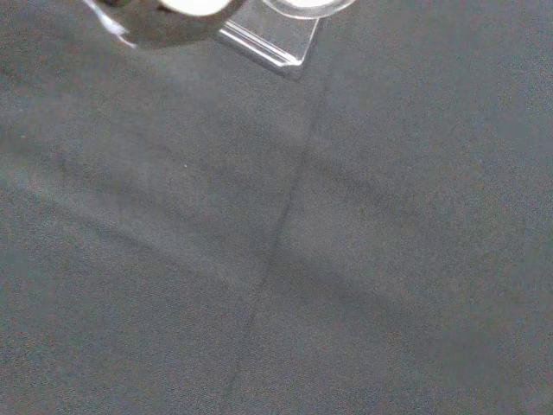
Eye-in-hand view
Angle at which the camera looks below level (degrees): 57
